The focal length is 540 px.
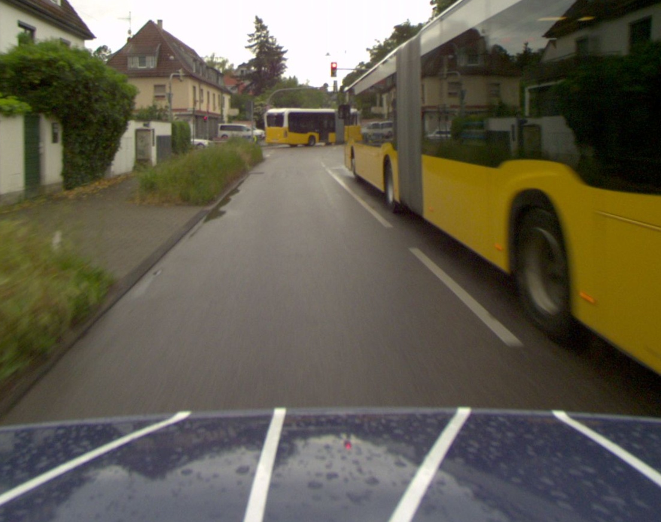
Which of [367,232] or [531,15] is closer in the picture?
[531,15]

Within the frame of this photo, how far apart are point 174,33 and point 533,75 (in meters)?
63.1

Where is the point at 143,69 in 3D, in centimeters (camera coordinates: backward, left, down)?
(-5227, 1945, -1941)

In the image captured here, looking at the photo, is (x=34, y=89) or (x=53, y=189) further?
(x=53, y=189)

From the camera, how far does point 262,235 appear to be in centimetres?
876

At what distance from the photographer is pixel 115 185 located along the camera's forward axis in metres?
14.9

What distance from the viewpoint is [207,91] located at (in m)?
60.5

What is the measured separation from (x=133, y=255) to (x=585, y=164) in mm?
5595

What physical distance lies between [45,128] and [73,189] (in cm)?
209

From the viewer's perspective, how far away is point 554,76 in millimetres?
7810

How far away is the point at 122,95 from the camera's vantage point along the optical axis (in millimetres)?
13878

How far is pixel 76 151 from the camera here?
42.2ft

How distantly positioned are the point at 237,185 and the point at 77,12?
19.7 m

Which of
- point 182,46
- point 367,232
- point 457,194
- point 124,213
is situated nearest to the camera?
point 457,194

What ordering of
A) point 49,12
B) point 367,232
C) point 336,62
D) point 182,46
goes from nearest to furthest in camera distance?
point 367,232, point 49,12, point 336,62, point 182,46

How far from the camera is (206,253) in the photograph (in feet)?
24.6

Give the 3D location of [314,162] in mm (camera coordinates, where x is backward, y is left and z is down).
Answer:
(-25501, 802, -4607)

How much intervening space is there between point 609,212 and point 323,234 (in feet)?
19.0

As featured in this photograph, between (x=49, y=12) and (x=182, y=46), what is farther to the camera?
(x=182, y=46)

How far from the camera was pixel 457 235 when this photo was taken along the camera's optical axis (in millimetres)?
5813

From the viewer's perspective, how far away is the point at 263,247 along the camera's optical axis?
25.8 feet

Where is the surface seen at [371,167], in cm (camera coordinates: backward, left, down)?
(-1181, -85, -204)

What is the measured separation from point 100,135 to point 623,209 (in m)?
13.2
